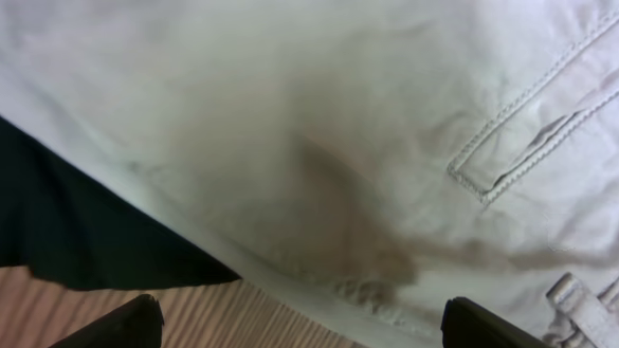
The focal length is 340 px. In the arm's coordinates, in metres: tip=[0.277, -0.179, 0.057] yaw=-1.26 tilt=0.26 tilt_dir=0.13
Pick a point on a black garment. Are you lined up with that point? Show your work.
Black garment: at (49, 222)
Going straight down, the gripper lands at: (297, 272)
Error right in the image ≈ -0.104 m
Error up in the image ≈ 0.012 m
Image right, in the arm's axes = (cos(yaw), sin(yaw)) = (cos(-1.26), sin(-1.26)) = (0.306, -0.952)
Image up, in the arm's axes = (-sin(yaw), cos(yaw)) = (0.952, 0.306)
Move = error right × image right + error up × image up = -0.104 × (0.306, -0.952) + 0.012 × (0.952, 0.306) = (-0.020, 0.103) m
Goal = tip + move = (0.277, -0.179) + (-0.020, 0.103) = (0.257, -0.076) m
Distance to move = √((-0.020)² + 0.103²) = 0.105 m
Lined up (within 0.02 m)? 0.105 ≥ 0.02, so no
